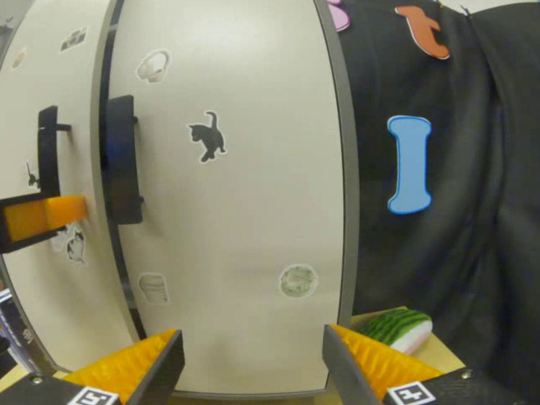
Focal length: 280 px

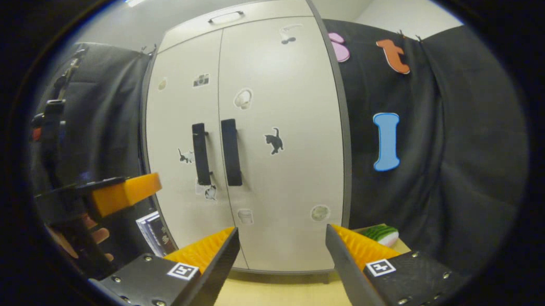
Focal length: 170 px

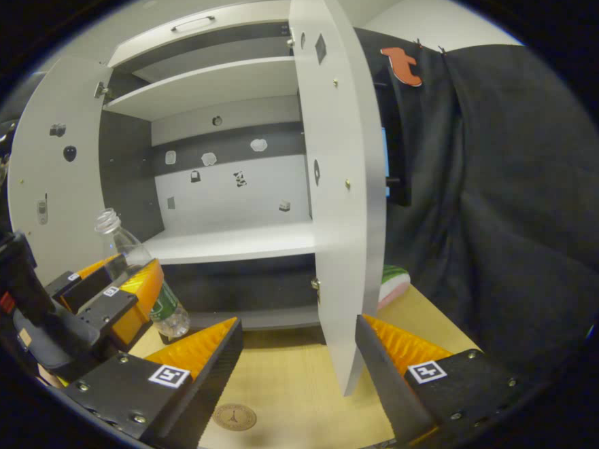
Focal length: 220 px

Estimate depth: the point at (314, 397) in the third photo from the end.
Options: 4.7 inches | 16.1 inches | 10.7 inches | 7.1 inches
16.1 inches
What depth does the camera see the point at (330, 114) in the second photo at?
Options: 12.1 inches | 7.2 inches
12.1 inches
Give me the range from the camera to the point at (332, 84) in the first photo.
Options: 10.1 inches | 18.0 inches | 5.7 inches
10.1 inches
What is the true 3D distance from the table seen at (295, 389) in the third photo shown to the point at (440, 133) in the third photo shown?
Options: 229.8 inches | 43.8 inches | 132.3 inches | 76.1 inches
43.8 inches
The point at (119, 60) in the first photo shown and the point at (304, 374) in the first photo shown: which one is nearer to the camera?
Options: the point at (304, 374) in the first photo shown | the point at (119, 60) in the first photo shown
the point at (119, 60) in the first photo shown
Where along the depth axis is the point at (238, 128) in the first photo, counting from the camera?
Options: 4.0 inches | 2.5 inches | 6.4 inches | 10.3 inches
10.3 inches
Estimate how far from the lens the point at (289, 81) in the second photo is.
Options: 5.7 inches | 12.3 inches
12.3 inches
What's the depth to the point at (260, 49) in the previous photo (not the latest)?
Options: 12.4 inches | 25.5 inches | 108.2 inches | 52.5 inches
12.4 inches
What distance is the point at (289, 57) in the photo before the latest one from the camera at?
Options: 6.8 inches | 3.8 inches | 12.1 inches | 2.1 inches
12.1 inches
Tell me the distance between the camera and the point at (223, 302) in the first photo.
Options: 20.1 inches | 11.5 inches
11.5 inches
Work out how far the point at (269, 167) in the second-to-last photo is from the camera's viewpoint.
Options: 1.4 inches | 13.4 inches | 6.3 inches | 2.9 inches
13.4 inches
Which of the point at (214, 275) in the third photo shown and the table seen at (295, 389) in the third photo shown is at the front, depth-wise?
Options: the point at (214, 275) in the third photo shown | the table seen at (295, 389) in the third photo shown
the table seen at (295, 389) in the third photo shown
